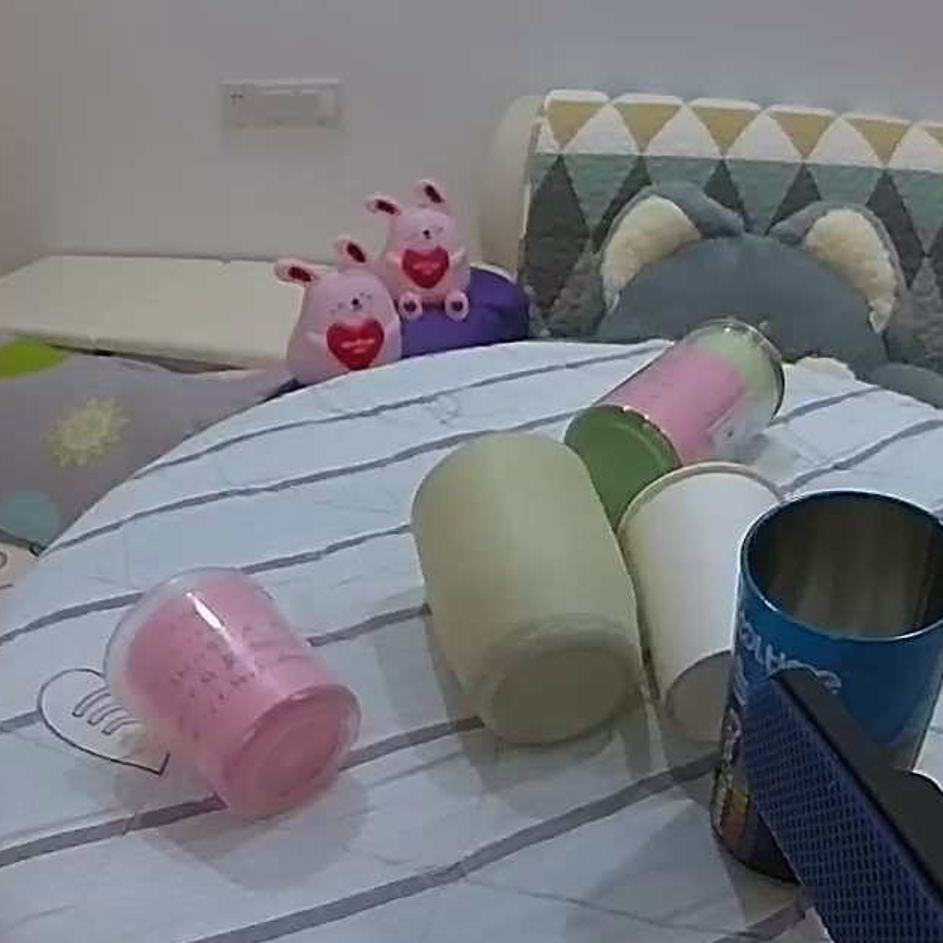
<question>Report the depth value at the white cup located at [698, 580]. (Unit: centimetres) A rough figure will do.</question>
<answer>30</answer>
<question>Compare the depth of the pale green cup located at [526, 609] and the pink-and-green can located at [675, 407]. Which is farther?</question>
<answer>pink-and-green can</answer>
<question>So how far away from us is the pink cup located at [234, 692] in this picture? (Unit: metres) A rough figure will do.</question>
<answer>0.27</answer>
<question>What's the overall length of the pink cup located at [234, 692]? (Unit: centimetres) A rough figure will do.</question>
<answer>9</answer>
